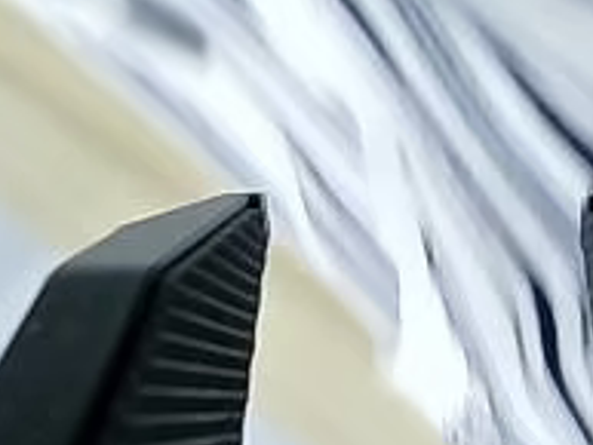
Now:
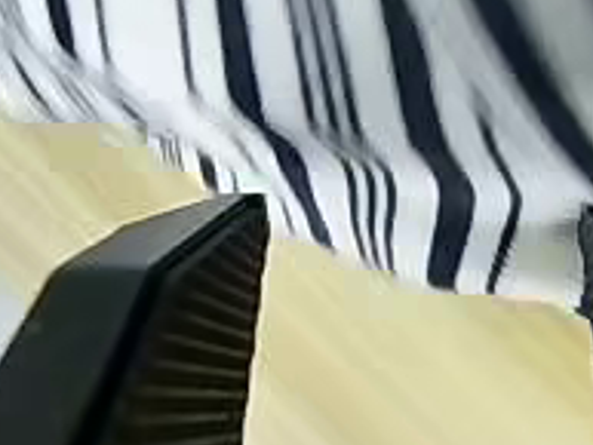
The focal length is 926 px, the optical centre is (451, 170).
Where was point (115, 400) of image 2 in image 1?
on the gripper
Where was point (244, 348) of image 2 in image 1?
on the gripper
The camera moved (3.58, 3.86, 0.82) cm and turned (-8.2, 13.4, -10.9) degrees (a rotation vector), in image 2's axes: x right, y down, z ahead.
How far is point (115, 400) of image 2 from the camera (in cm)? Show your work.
Match in image 1: it moves with the camera, so can't triangulate
Estimated depth ≈ 6.1 cm
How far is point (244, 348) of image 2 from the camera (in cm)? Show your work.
Match in image 1: it moves with the camera, so can't triangulate
Estimated depth ≈ 8.8 cm
